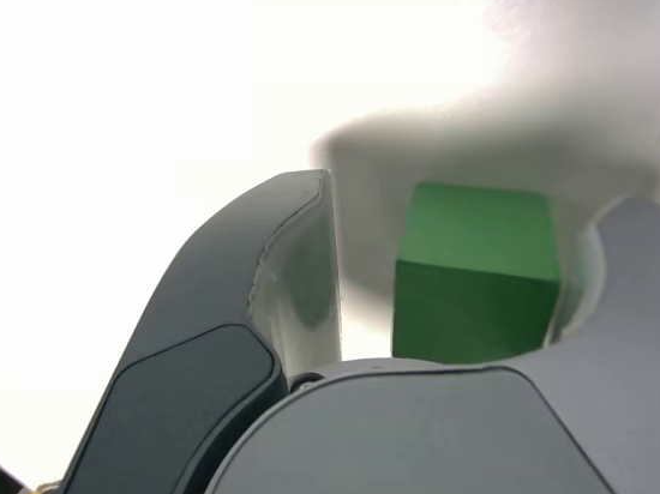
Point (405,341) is 5 centimetres above the table.
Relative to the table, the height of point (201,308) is 8 centimetres.
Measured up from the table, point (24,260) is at 0 centimetres.
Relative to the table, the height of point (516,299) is 4 centimetres.
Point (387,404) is 10 centimetres above the table.
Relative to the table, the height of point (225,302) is 8 centimetres.
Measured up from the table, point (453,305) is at 5 centimetres.
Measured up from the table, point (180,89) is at 0 centimetres.
